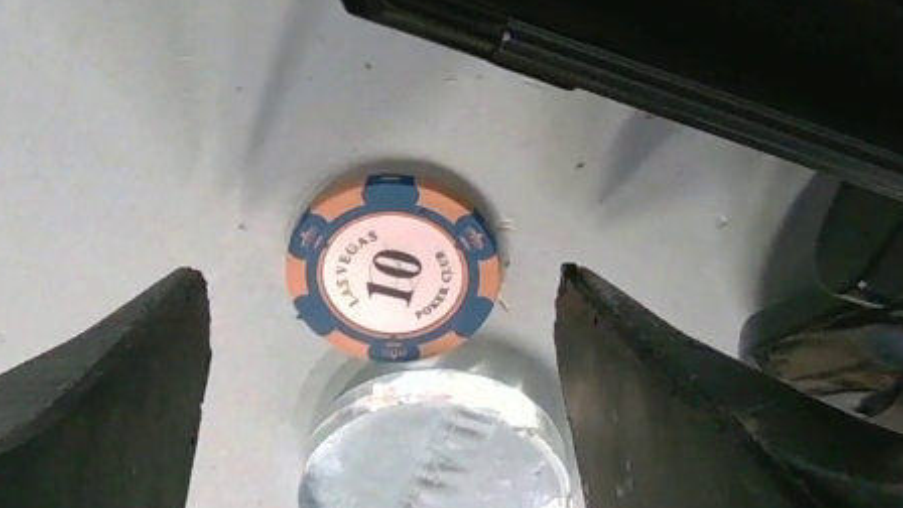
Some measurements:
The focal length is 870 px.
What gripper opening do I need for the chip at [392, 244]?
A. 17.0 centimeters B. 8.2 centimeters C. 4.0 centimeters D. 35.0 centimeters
C
